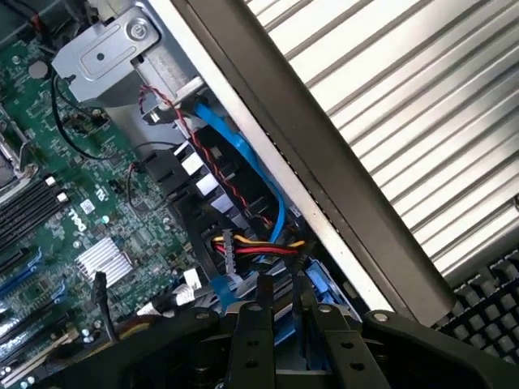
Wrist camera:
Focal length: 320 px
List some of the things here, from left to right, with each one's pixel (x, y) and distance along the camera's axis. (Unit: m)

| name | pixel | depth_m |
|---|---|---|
| black memory module slot | [25, 322] | 0.341 |
| black cable | [55, 111] | 0.318 |
| black cable | [99, 294] | 0.278 |
| silver metal bracket | [101, 57] | 0.256 |
| silver heat sink | [105, 257] | 0.334 |
| silver metal bracket | [156, 112] | 0.199 |
| green motherboard | [157, 248] | 0.343 |
| blue cable | [203, 112] | 0.208 |
| black keyboard | [485, 316] | 0.329 |

